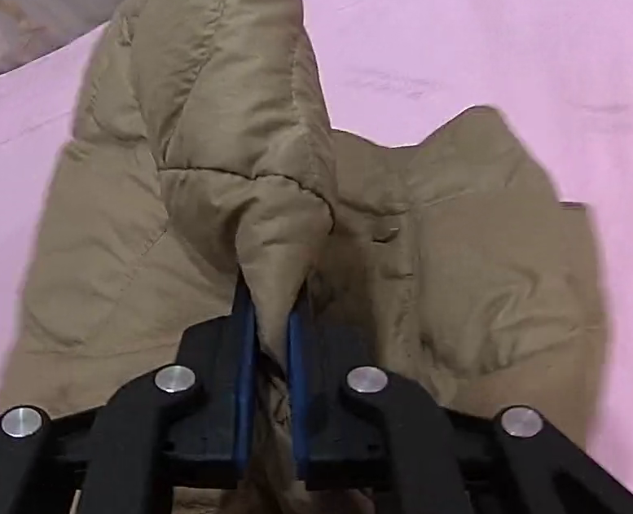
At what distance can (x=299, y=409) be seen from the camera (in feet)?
0.253

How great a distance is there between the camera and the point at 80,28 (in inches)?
30.63

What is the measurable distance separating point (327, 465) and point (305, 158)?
64 millimetres

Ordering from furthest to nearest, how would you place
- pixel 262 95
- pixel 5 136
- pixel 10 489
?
pixel 5 136 → pixel 262 95 → pixel 10 489

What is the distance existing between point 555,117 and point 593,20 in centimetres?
12.7

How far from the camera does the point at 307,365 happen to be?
0.085 metres

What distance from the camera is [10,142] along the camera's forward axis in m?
0.662

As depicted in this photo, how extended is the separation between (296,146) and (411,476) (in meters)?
0.072

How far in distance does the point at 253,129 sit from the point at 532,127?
0.882 feet

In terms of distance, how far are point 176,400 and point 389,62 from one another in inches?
16.06

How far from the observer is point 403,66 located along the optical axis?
41.0 cm

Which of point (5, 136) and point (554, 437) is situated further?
point (5, 136)

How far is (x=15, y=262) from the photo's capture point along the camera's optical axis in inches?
18.48

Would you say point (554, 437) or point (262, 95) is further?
point (262, 95)

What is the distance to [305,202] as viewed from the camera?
0.346 feet

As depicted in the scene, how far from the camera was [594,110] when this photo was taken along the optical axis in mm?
299

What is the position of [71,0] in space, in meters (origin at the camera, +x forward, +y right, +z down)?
(0.724, -0.434, -0.438)

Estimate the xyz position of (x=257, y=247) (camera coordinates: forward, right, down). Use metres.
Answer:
(0.103, -0.012, -0.002)

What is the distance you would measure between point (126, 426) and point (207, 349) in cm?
2.5

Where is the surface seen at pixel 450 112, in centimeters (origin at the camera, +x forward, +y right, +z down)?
(35.3, 10.1, -10.4)

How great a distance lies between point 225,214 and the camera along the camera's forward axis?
0.349 feet

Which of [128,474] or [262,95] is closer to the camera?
[128,474]

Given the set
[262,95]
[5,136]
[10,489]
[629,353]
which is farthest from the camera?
[5,136]
